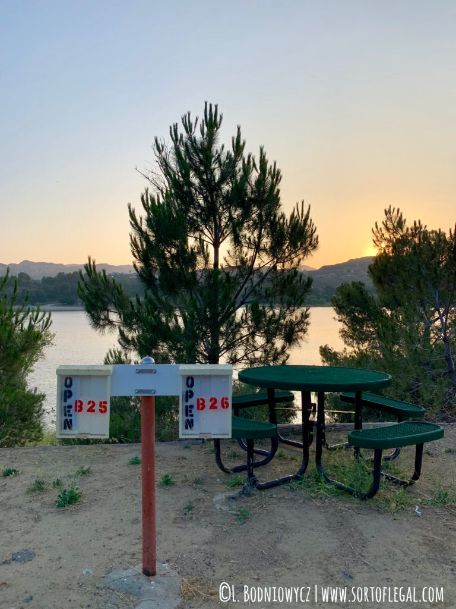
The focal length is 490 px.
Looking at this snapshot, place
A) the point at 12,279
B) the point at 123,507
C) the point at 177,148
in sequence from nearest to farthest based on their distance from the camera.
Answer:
1. the point at 123,507
2. the point at 177,148
3. the point at 12,279

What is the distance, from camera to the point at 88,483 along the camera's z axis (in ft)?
10.9

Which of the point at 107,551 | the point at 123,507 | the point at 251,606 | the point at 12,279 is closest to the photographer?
the point at 251,606

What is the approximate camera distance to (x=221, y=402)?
2.02m

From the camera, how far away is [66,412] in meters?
2.02

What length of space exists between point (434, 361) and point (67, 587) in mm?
6686

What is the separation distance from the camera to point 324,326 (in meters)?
10.8

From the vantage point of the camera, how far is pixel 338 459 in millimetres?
3654

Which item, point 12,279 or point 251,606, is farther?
point 12,279

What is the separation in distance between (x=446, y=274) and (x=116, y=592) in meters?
6.34

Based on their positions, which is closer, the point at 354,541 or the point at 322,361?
the point at 354,541

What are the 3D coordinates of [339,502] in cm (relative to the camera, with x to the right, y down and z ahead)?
(68, 120, 294)

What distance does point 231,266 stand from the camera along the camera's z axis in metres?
6.06

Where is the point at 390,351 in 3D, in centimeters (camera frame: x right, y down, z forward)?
(257, 74, 770)

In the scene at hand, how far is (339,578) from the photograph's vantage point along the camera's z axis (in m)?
2.13

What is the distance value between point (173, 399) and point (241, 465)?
3.00 m

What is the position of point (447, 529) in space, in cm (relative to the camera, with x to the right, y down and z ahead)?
(119, 121, 263)

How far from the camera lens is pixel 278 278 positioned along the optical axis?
616cm

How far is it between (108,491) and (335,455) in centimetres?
173

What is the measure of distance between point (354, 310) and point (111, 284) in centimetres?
607

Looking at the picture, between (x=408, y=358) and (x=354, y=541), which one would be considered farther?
(x=408, y=358)

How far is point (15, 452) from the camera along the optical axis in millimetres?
4113

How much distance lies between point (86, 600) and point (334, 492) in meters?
1.66
